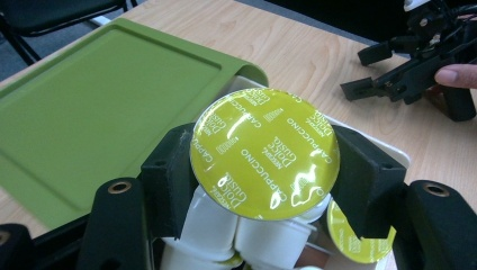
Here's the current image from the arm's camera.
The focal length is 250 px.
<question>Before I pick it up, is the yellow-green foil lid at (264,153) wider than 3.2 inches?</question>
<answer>Nope</answer>
